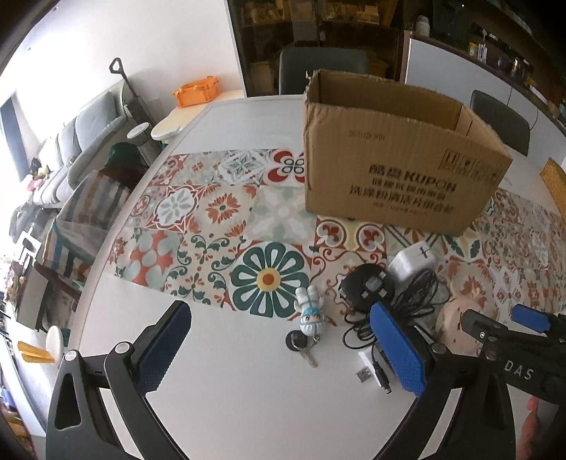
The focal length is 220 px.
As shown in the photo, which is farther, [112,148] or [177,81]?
[177,81]

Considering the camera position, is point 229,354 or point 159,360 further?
point 229,354

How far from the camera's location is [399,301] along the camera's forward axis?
0.620 ft

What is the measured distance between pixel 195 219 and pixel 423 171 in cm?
30.1

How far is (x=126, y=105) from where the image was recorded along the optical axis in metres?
1.146

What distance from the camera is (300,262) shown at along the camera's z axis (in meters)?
0.251

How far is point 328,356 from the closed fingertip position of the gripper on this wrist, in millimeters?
112

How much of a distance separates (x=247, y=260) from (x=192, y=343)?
119 mm

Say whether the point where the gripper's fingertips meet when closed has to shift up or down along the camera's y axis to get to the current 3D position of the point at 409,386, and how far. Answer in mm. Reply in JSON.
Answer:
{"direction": "down", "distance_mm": 20}

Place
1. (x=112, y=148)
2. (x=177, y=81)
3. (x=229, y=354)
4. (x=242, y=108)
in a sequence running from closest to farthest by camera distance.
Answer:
(x=229, y=354)
(x=112, y=148)
(x=242, y=108)
(x=177, y=81)

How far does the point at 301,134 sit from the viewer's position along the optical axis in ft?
1.303

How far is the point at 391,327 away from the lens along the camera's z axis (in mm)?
82

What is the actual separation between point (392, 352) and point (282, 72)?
948 millimetres

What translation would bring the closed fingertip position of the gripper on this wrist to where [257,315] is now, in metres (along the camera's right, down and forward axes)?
(-0.025, 0.045, 0.093)

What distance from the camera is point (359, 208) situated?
0.248 m

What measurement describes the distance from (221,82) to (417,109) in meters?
1.534

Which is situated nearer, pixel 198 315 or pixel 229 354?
pixel 229 354

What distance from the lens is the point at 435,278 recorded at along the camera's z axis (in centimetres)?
17.8

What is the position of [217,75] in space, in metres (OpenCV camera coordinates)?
(-0.456, -1.195, 1.188)

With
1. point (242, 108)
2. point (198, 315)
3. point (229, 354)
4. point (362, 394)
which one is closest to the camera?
point (362, 394)

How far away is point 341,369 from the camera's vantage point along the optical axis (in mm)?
183

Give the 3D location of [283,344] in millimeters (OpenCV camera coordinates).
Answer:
(2, 106, 204)

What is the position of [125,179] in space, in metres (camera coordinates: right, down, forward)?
(-0.373, -0.147, 0.408)

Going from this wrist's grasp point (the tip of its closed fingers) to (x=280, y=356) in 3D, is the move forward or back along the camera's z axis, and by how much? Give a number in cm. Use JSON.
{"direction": "forward", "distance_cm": 6.7}

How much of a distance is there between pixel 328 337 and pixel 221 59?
5.524 ft

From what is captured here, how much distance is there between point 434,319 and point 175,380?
0.991ft

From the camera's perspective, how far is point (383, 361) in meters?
0.174
